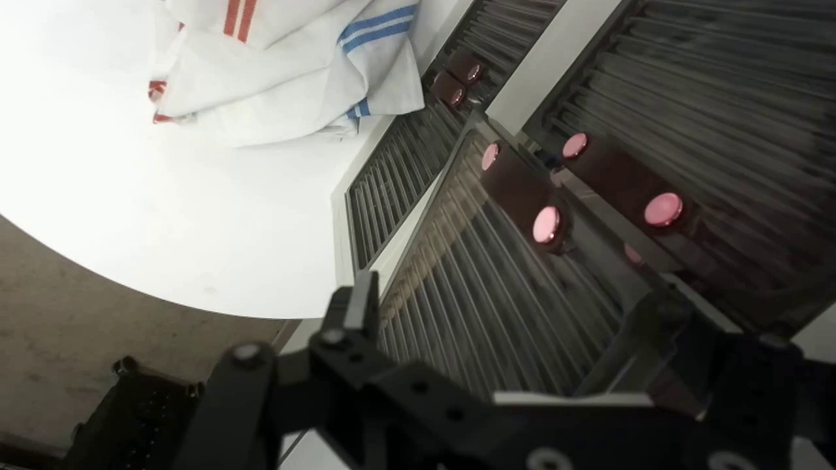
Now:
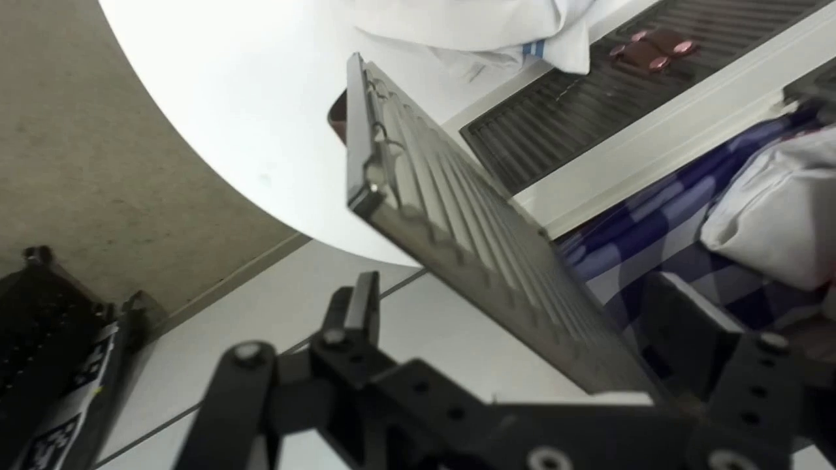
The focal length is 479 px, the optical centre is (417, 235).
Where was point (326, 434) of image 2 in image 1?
on the gripper
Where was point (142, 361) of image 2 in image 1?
hidden
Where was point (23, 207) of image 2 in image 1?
[96, 332]
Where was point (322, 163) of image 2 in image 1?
[250, 261]
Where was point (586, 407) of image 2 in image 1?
on the gripper
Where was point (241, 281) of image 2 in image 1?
[293, 329]
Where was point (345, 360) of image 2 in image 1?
on the gripper
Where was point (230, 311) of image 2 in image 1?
hidden
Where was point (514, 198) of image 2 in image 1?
hidden
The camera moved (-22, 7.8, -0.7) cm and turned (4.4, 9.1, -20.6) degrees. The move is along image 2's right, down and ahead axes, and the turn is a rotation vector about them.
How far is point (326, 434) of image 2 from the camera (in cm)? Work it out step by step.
Same point in image 1: it moves with the camera, so can't triangulate
Depth by eye ≈ 11.6 cm
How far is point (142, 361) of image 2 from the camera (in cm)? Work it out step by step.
Same point in image 1: hidden, so can't triangulate
Depth by eye ≈ 149.0 cm
